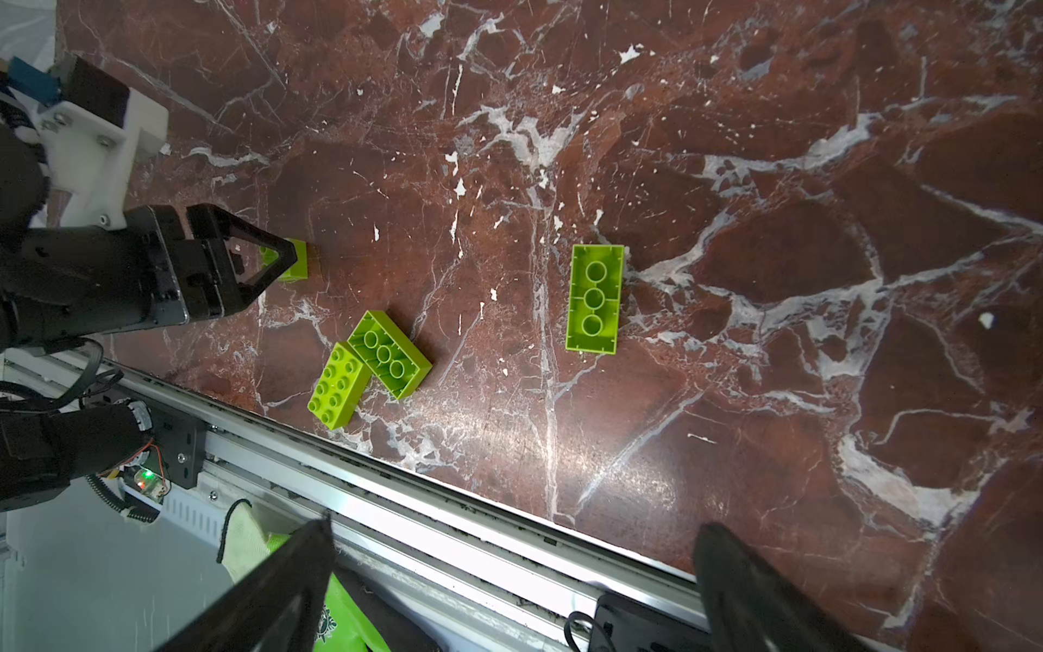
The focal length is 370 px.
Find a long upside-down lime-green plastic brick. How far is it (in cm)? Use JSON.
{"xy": [595, 299], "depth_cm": 23.8}
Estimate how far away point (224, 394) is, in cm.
38.0
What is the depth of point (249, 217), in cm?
36.0
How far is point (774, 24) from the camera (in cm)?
21.7
